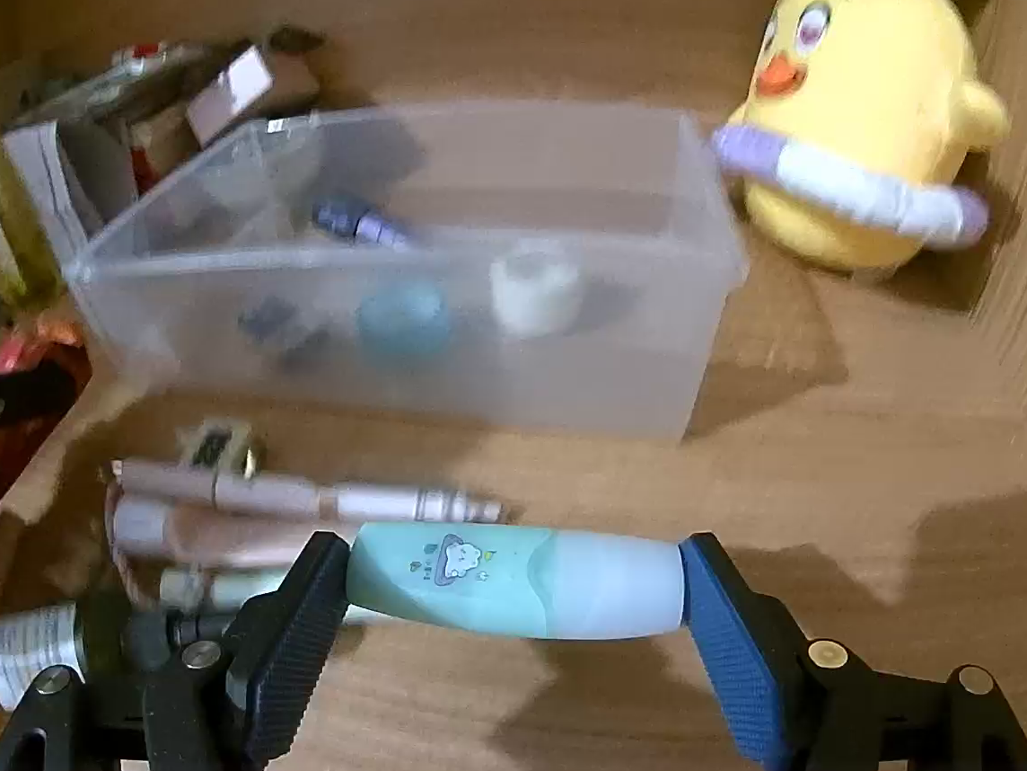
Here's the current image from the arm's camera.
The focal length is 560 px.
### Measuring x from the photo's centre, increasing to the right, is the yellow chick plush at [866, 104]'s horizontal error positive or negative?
Positive.

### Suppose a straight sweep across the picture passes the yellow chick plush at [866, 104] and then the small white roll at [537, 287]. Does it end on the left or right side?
Left.

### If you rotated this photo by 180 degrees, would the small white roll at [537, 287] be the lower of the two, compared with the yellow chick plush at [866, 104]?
No.

